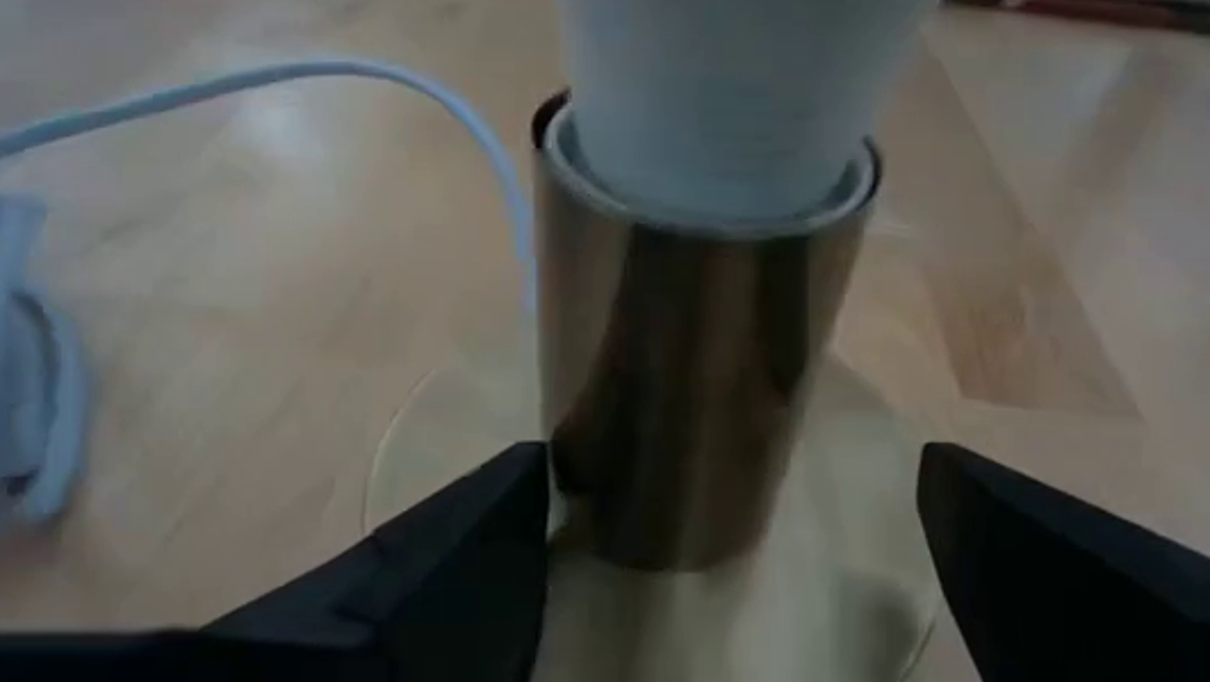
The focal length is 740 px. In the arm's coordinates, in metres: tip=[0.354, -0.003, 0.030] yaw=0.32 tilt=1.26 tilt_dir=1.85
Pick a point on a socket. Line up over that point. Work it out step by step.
Socket: pixel (698, 411)
Going straight down, the gripper lands at: (737, 473)
Offset right in the image ≈ -0.008 m
Offset up in the image ≈ -0.005 m, ignoring height (the point only appears above the landing spot because of the viewpoint)
Image right, in the arm's axes = (cos(yaw), sin(yaw)) = (cos(0.32), sin(0.32)) = (0.949, 0.315)
Image up, in the arm's axes = (-sin(yaw), cos(yaw)) = (-0.315, 0.949)
Move = offset right * image right + offset up * image up = -0.008 * (0.949, 0.315) + (-0.005) * (-0.315, 0.949) = (-0.006, -0.007) m
New position = tip + move = (0.354, -0.003) + (-0.006, -0.007) = (0.348, -0.010) m
Distance to move = sqrt((-0.006)^2 + (-0.007)^2) = 0.009 m
Already lined up (within 0.02 m)? 0.009 < 0.02, so yes
